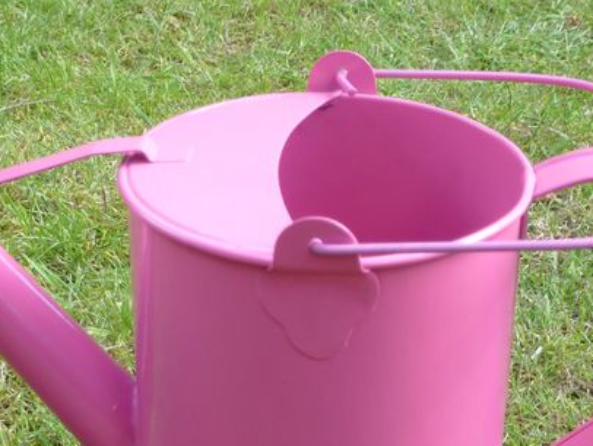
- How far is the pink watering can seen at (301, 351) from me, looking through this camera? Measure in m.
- Close to 0.711 metres.
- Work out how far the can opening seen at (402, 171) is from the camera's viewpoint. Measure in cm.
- Its depth is about 82.6 centimetres.
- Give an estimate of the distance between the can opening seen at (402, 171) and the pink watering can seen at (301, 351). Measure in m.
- I'd say 0.147 metres.
